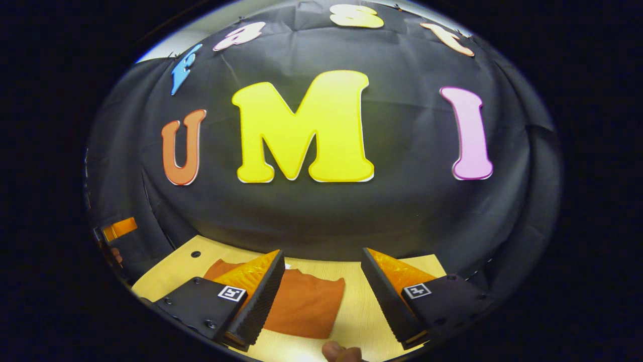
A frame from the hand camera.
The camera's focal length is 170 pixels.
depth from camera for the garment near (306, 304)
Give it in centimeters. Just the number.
31.2
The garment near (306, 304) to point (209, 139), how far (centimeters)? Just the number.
62.4
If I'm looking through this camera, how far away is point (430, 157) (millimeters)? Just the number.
340
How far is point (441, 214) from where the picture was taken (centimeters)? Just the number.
37.8
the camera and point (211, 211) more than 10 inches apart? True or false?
True.
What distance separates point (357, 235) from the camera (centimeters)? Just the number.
42.7
